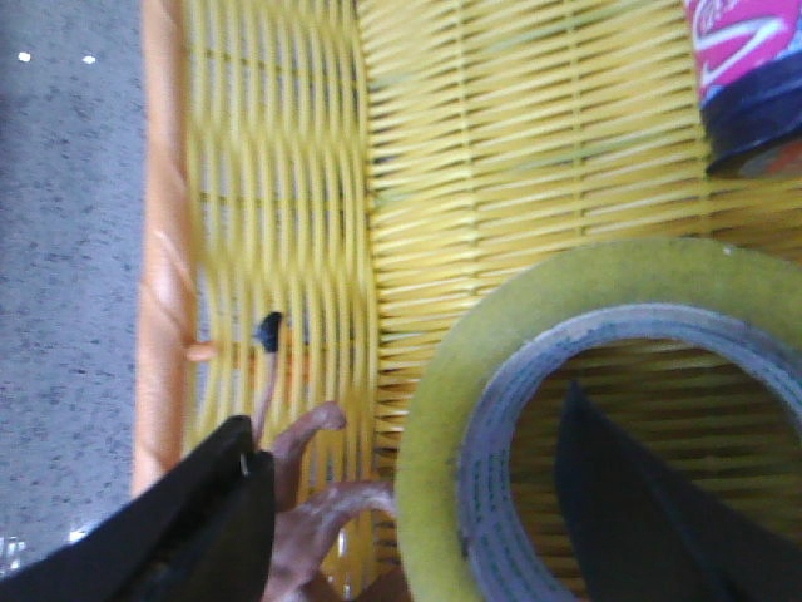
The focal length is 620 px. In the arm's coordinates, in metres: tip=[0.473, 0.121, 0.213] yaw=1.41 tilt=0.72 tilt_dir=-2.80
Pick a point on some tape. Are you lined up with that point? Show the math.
Tape: at (439, 414)
Where the gripper would land if lowered vertically: (460, 453)
Error right in the picture: about -0.004 m
Error up in the picture: about 0.008 m
Picture right, in the arm's axes = (cos(yaw), sin(yaw)) = (cos(1.41), sin(1.41)) = (0.160, 0.987)
Picture up, in the arm's axes = (-sin(yaw), cos(yaw)) = (-0.987, 0.160)
Move = error right * picture right + error up * picture up = -0.004 * (0.160, 0.987) + 0.008 * (-0.987, 0.160) = (-0.009, -0.003) m
Goal = tip + move = (0.473, 0.121) + (-0.009, -0.003) = (0.464, 0.118) m
Length of the move = sqrt((-0.009)^2 + (-0.003)^2) = 0.009 m
Lined up (within 0.02 m)? 0.009 < 0.02, so yes
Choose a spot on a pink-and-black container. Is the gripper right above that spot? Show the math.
Pink-and-black container: at (752, 75)
Where the gripper would land if lowered vertically: (460, 453)
Error right in the picture: about 0.071 m
Error up in the picture: about 0.081 m
Picture right, in the arm's axes = (cos(yaw), sin(yaw)) = (cos(1.41), sin(1.41)) = (0.160, 0.987)
Picture up, in the arm's axes = (-sin(yaw), cos(yaw)) = (-0.987, 0.160)
Move = error right * picture right + error up * picture up = 0.071 * (0.160, 0.987) + 0.081 * (-0.987, 0.160) = (-0.069, 0.083) m
Goal = tip + move = (0.473, 0.121) + (-0.069, 0.083) = (0.404, 0.204) m
Length of the move = sqrt((-0.069)^2 + 0.083^2) = 0.108 m
Lined up (within 0.02 m)? 0.108 >= 0.02, so no
